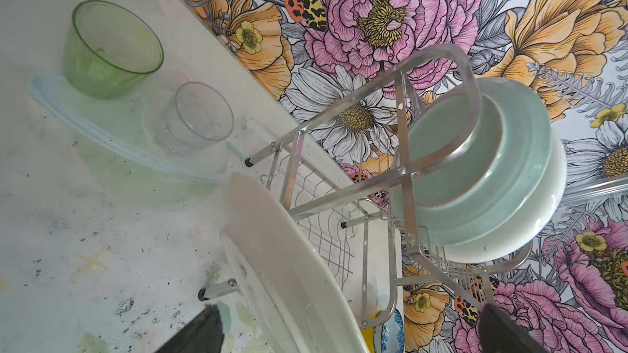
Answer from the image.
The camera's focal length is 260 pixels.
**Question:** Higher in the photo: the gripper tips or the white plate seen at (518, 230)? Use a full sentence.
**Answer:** In the photo, the white plate seen at (518, 230) appears higher than the gripper tips.

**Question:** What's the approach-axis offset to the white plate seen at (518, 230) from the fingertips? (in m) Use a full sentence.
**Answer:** The remaining forward travel before the fingers are even with the white plate seen at (518, 230) is 0.145 metres.

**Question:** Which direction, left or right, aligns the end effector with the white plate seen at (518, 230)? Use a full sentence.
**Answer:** To bring the tool in line with the white plate seen at (518, 230), nudge it right.

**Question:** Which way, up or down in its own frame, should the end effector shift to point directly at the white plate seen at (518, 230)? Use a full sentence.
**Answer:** In gripper coordinates, pointing straight at the white plate seen at (518, 230) requires the gripper to move down.

